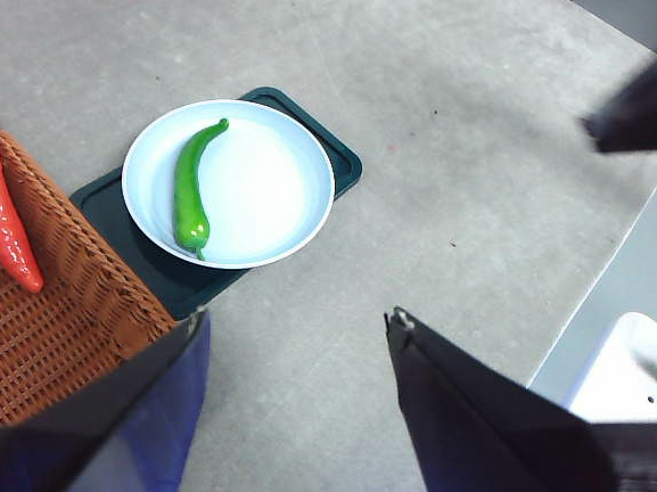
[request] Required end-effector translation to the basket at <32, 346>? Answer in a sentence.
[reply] It needs 0.206 meters to the left, 0.158 meters down and 0.234 meters forward.
